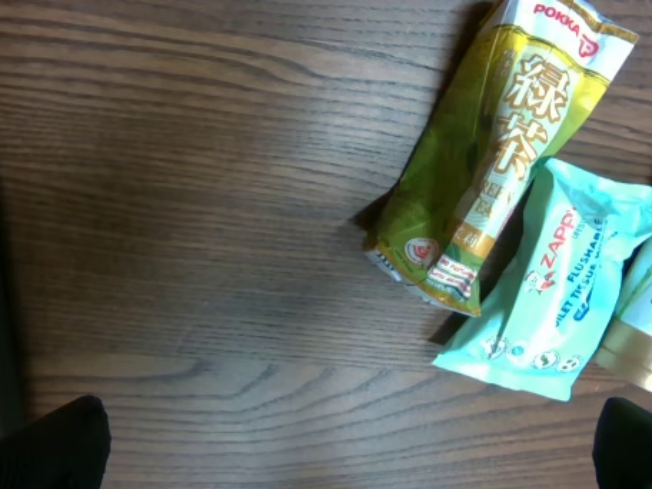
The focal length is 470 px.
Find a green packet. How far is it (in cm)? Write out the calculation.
Position in the image: (521, 348)
Endpoints: (508, 386), (617, 181)
Span in the image = sqrt((617 - 508)^2 + (386 - 181)^2) = 232 px
True span ≈ 11.8 cm
Depth = focal length * true span / span in the image = 470 * 11.8 / 232 = 23.9 cm
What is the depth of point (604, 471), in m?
0.084
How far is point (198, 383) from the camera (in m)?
0.250
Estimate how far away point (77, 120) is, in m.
0.207
